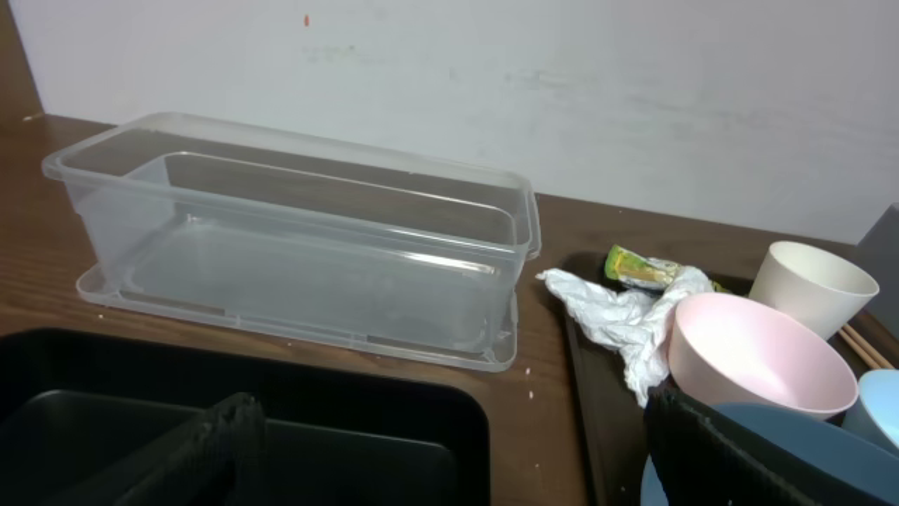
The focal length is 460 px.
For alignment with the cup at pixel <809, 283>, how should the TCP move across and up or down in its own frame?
Shift 0.272 m to the right and 0.099 m down.

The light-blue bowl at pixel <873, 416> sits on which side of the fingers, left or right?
I'd say right.

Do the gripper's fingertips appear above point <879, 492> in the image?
Yes.

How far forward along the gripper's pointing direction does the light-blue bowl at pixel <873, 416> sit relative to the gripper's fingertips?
0.137 m.

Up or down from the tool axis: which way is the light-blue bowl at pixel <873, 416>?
Go down.

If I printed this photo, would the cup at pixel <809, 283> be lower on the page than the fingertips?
No.

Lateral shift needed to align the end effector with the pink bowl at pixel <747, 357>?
0.243 m to the right.

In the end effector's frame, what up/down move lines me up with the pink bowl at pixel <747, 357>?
The gripper should go 0.167 m down.

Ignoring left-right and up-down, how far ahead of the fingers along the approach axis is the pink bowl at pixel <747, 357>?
That'd be 0.226 m.

